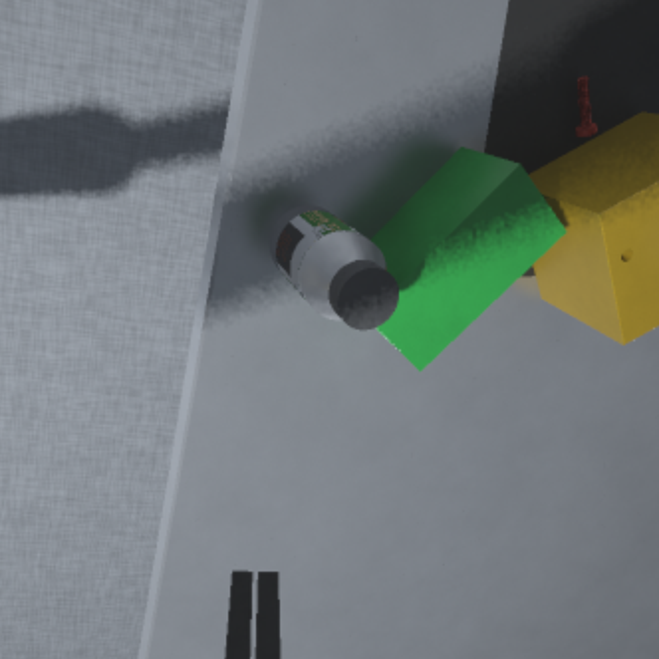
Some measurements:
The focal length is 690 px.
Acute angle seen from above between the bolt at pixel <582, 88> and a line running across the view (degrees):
74 degrees
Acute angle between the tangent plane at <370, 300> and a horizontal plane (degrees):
0 degrees
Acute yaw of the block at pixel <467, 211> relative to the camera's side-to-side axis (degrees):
42 degrees
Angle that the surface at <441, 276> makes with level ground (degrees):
0 degrees
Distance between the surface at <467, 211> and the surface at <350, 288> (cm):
9 centimetres
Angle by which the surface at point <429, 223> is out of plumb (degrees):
0 degrees
